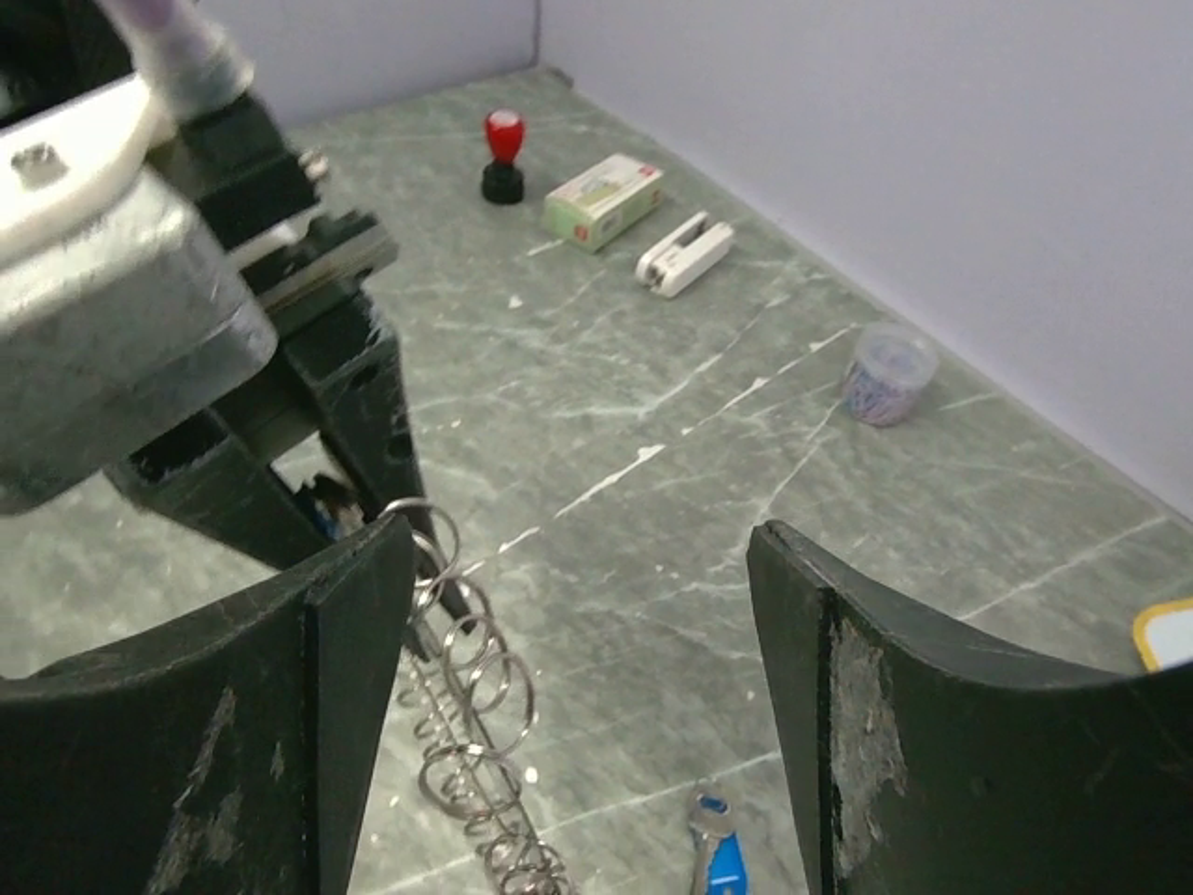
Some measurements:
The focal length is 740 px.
Of the white stapler and the silver key, the one farther from the camera is the white stapler.
A straight line from the silver key @ <711, 815> to the white stapler @ <681, 260> would be 17 inches long.
